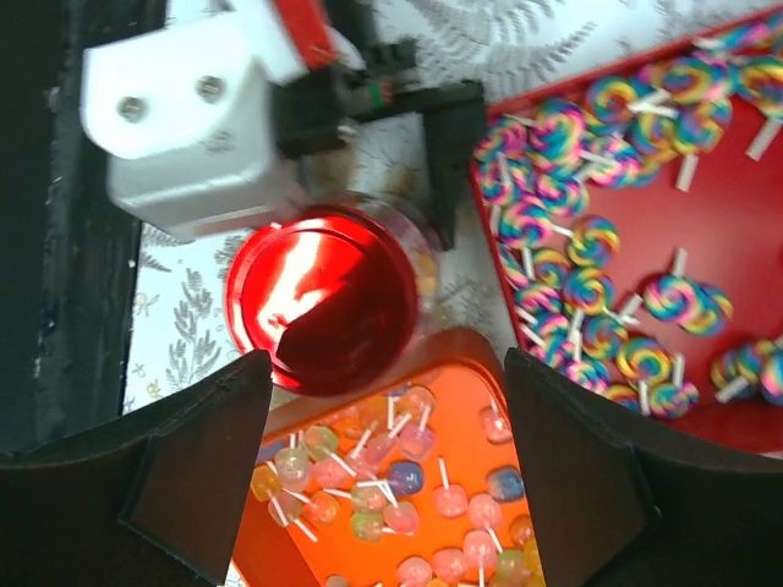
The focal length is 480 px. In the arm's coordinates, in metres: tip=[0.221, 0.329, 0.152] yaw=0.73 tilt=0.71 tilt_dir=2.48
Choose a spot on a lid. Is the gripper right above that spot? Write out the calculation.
Lid: at (321, 307)
Going straight down, the gripper lands at: (389, 356)
Gap right in the image ~ -0.022 m
Gap up in the image ~ 0.016 m
Image right, in the arm's axes = (cos(yaw), sin(yaw)) = (cos(0.73), sin(0.73)) = (0.745, 0.667)
Image up, in the arm's axes = (-sin(yaw), cos(yaw)) = (-0.667, 0.745)
Move = gap right * image right + gap up * image up = -0.022 * (0.745, 0.667) + 0.016 * (-0.667, 0.745) = (-0.027, -0.003) m
Goal = tip + move = (0.221, 0.329) + (-0.027, -0.003) = (0.194, 0.326) m
Distance to move = sqrt((-0.027)**2 + (-0.003)**2) = 0.027 m
Lined up (within 0.02 m)? 0.027 >= 0.02, so no
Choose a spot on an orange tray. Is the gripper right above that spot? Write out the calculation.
Orange tray: at (463, 422)
Going straight down, the gripper lands at: (389, 356)
Gap right in the image ~ 0.024 m
Gap up in the image ~ -0.081 m
Image right, in the arm's axes = (cos(yaw), sin(yaw)) = (cos(0.73), sin(0.73)) = (0.745, 0.667)
Image up, in the arm's axes = (-sin(yaw), cos(yaw)) = (-0.667, 0.745)
Move = gap right * image right + gap up * image up = 0.024 * (0.745, 0.667) + (-0.081) * (-0.667, 0.745) = (0.072, -0.044) m
Goal = tip + move = (0.221, 0.329) + (0.072, -0.044) = (0.293, 0.285) m
Distance to move = sqrt(0.072**2 + (-0.044)**2) = 0.084 m
Lined up (within 0.02 m)? 0.084 >= 0.02, so no
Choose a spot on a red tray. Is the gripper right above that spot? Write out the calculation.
Red tray: at (722, 245)
Going straight down, the gripper lands at: (389, 356)
Gap right in the image ~ 0.154 m
Gap up in the image ~ 0.028 m
Image right, in the arm's axes = (cos(yaw), sin(yaw)) = (cos(0.73), sin(0.73)) = (0.745, 0.667)
Image up, in the arm's axes = (-sin(yaw), cos(yaw)) = (-0.667, 0.745)
Move = gap right * image right + gap up * image up = 0.154 * (0.745, 0.667) + 0.028 * (-0.667, 0.745) = (0.096, 0.124) m
Goal = tip + move = (0.221, 0.329) + (0.096, 0.124) = (0.317, 0.453) m
Distance to move = sqrt(0.096**2 + 0.124**2) = 0.157 m
Lined up (within 0.02 m)? 0.157 >= 0.02, so no
